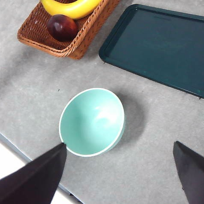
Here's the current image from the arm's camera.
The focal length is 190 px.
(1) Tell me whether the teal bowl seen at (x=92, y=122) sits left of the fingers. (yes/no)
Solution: Yes.
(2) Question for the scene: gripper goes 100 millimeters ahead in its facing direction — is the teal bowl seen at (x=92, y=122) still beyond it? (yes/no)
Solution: Yes.
